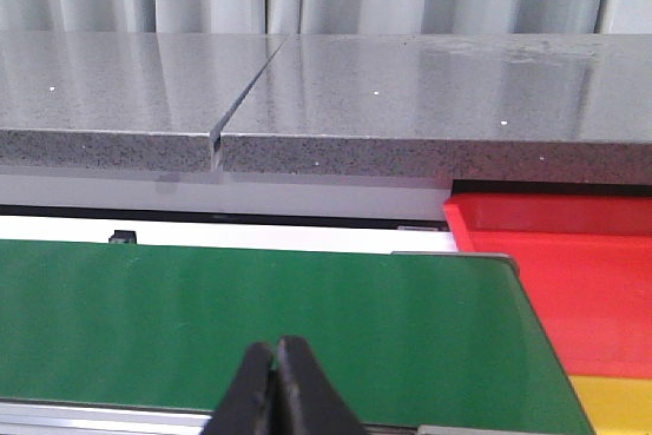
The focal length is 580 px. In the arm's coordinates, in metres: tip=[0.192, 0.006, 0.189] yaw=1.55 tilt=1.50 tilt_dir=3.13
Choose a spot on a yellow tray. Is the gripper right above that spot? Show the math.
Yellow tray: at (617, 402)
Going straight down, the gripper lands: below the image
Gap right in the image ≈ 0.184 m
Gap up in the image ≈ 0.168 m
Image right, in the arm's axes = (cos(yaw), sin(yaw)) = (cos(1.55), sin(1.55)) = (0.021, 1.000)
Image up, in the arm's axes = (-sin(yaw), cos(yaw)) = (-1.000, 0.021)
Move = gap right × image right + gap up × image up = 0.184 × (0.021, 1.000) + 0.168 × (-1.000, 0.021) = (-0.164, 0.188) m
New position = tip + move = (0.192, 0.006) + (-0.164, 0.188) = (0.028, 0.194) m
Distance to move = √((-0.164)² + 0.188²) = 0.249 m
Lined up (within 0.02 m)? 0.249 ≥ 0.02, so no
